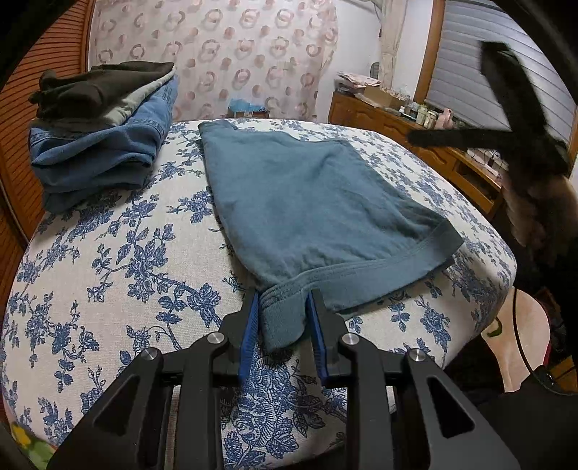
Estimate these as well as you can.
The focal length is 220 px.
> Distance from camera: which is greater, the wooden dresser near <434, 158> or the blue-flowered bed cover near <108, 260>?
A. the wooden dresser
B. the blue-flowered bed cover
A
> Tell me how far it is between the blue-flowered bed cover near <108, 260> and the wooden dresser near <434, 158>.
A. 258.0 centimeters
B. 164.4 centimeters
B
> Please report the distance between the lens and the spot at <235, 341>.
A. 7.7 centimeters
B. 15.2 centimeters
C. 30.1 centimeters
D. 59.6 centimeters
A
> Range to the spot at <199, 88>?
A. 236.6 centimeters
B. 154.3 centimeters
B
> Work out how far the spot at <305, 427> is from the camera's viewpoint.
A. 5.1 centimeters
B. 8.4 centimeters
B
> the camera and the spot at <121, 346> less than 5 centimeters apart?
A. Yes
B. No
B
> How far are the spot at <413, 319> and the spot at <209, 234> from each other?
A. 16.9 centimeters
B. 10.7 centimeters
A
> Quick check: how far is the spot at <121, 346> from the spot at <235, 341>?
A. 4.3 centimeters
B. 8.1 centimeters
B
